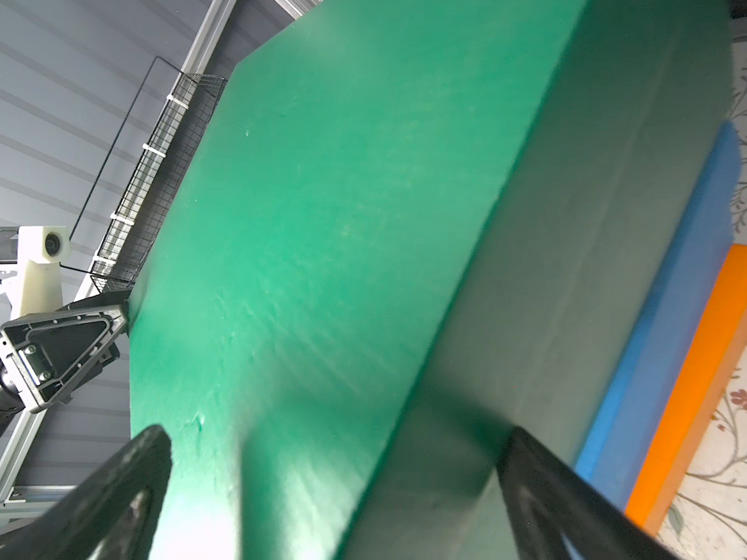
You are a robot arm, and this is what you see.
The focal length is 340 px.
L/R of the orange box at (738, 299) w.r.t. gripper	right
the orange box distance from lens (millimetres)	199
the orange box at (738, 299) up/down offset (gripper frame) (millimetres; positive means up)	-23
